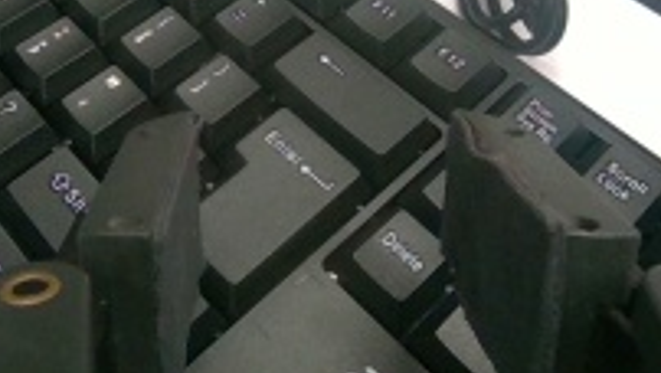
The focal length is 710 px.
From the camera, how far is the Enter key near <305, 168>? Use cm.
Approx. 14 centimetres.
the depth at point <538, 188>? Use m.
Approx. 0.08 metres.
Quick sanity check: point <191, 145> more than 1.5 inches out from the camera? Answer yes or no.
Yes.
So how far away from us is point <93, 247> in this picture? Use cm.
Approx. 7 centimetres.
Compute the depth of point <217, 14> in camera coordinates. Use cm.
Approx. 16 centimetres.
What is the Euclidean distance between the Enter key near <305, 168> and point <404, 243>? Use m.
Approx. 0.02 metres.
